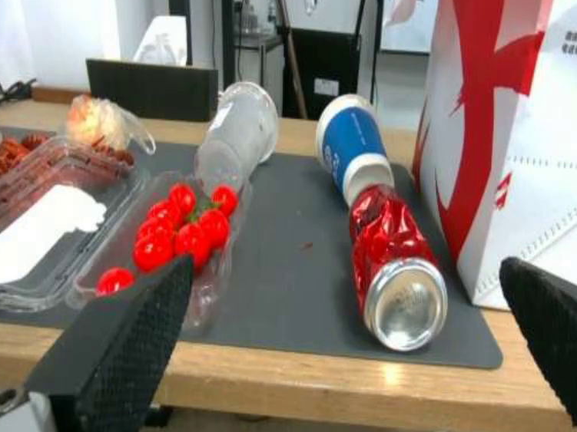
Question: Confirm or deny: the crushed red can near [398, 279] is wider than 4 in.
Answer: No.

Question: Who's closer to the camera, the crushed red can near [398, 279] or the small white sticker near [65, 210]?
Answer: The crushed red can.

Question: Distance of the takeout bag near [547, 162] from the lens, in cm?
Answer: About 27.1 cm.

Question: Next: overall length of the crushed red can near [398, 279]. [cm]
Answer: About 13.0 cm.

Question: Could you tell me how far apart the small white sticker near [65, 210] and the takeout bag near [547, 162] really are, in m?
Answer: About 0.396 m.

